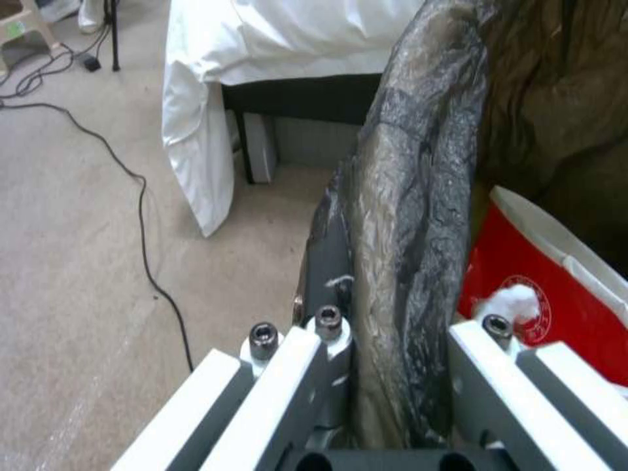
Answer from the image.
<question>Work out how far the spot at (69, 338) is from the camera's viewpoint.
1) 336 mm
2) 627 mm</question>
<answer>2</answer>
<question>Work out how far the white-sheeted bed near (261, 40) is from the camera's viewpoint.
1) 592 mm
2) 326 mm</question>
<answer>1</answer>
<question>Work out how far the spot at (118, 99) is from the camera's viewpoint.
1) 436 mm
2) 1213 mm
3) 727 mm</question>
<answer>2</answer>
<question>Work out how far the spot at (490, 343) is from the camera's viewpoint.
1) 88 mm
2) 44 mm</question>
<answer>1</answer>
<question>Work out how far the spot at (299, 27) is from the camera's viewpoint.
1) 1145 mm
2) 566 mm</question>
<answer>2</answer>
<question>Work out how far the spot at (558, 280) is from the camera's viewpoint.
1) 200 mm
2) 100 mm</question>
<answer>1</answer>
